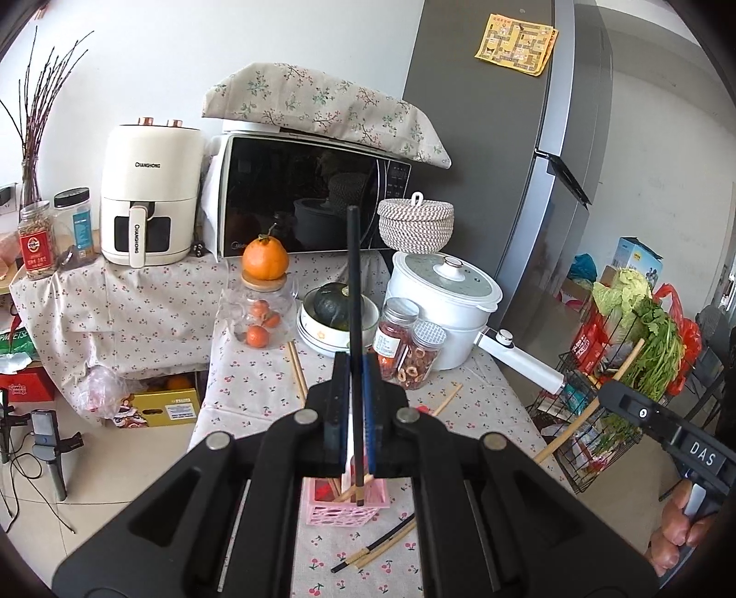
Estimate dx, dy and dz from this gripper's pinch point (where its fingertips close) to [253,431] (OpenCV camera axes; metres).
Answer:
(-0.141, 0.162, 0.209)

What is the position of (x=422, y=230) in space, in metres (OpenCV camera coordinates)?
(0.129, -0.114, 0.532)

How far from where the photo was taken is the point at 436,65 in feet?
2.286

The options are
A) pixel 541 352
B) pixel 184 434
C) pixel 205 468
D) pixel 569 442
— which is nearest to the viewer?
pixel 205 468

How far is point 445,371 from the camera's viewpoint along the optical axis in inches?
21.36

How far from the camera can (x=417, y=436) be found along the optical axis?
0.220 feet

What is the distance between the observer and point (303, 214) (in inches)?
22.77

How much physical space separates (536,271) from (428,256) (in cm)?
38.1

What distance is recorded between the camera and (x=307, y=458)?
0.065 m

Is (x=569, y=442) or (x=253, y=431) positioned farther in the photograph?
(x=569, y=442)

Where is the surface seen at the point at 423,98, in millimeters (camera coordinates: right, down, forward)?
(229, -643, 775)

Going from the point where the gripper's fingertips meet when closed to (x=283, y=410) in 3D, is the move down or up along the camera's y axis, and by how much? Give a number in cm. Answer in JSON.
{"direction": "down", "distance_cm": 14.6}

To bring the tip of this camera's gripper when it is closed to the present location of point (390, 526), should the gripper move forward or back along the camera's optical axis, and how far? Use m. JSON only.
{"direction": "forward", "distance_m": 0.122}

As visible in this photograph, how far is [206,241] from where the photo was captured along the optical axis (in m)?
0.566

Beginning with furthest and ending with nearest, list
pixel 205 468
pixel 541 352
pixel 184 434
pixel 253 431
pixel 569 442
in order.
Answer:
pixel 541 352 > pixel 184 434 > pixel 569 442 > pixel 253 431 > pixel 205 468

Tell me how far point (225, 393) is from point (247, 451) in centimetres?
37.1

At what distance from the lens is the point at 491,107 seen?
1.970ft

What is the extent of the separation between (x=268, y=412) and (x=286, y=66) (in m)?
0.577

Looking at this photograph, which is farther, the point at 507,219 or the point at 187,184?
the point at 507,219

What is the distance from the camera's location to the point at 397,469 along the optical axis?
0.065 metres

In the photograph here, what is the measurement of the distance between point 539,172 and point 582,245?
2273 mm

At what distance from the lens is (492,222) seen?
0.681 m

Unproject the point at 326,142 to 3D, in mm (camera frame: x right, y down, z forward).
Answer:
(-58, -296, 514)

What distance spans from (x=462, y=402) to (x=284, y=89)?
2.135 ft

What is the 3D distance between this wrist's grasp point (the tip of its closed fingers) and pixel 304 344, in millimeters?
418

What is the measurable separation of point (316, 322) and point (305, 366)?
8.2 cm

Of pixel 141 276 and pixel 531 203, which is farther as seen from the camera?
pixel 531 203
